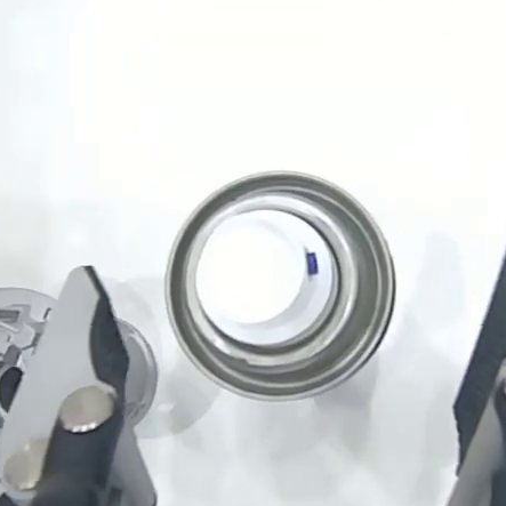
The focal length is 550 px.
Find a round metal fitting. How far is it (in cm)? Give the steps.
Location: (334, 323)
Opposite edges: (165, 286), (394, 286)
Apparent size = 394 - 165 = 229 px
Physical size ≈ 4.3 cm
Depth = focal length × physical size / apparent size = 550 × 4.3 / 229 = 10.3 cm
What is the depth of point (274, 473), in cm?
19.3
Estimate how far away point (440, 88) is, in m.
0.20
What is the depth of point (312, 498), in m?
0.19
